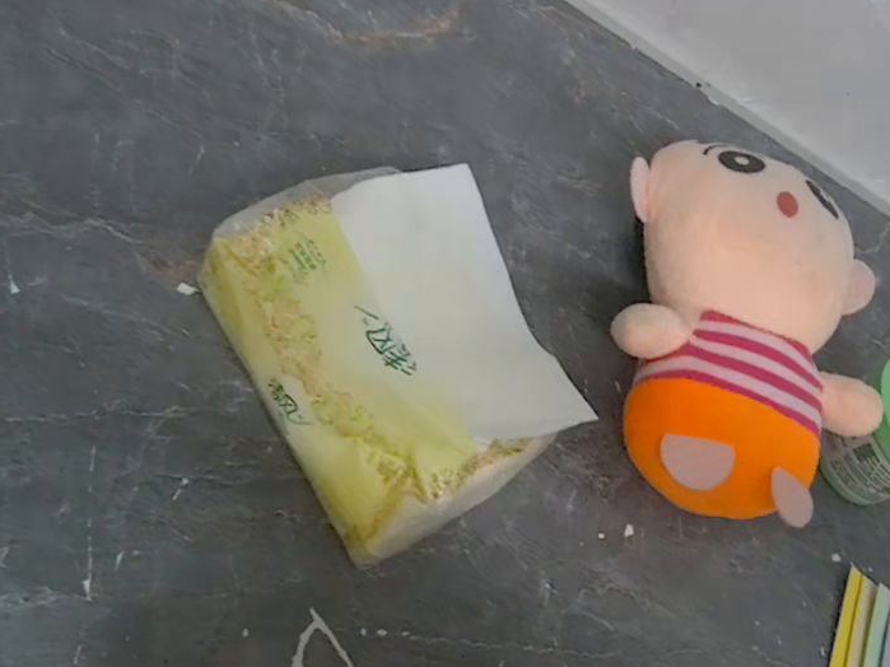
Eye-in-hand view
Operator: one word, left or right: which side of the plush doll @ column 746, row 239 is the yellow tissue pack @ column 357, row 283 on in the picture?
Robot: left
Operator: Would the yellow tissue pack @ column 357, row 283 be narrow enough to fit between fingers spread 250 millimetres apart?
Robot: yes
